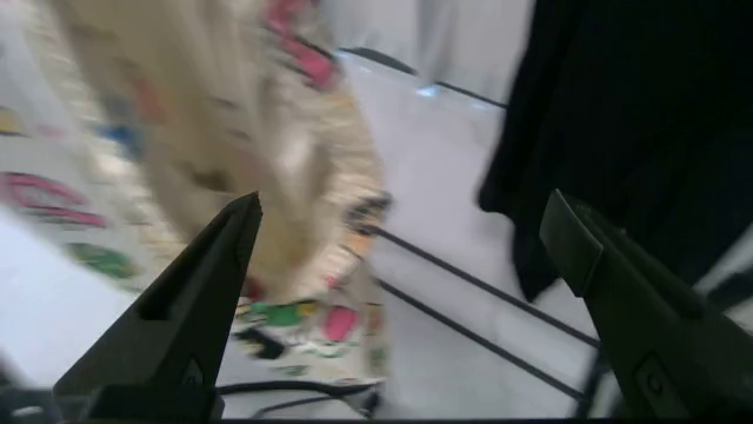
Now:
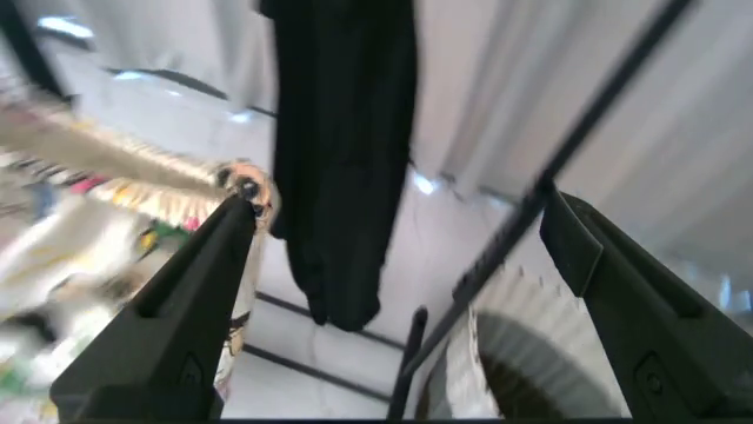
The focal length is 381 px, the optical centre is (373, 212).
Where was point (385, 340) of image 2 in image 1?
[574, 333]
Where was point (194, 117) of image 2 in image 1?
[385, 92]
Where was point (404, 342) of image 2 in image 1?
[596, 338]
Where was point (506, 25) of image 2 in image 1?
out of view
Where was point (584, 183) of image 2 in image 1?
out of view
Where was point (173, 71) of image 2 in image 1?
[368, 48]
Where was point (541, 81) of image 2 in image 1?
out of view
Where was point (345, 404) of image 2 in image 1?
[528, 389]
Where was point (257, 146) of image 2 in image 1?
[442, 121]
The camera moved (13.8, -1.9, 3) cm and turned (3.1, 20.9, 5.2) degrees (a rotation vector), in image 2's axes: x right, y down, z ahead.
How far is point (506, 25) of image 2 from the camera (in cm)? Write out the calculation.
In image 1: out of view, so can't triangulate
Depth ≈ 101.7 cm
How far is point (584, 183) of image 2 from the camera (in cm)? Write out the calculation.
In image 1: out of view, so can't triangulate
Depth ≈ 131.3 cm
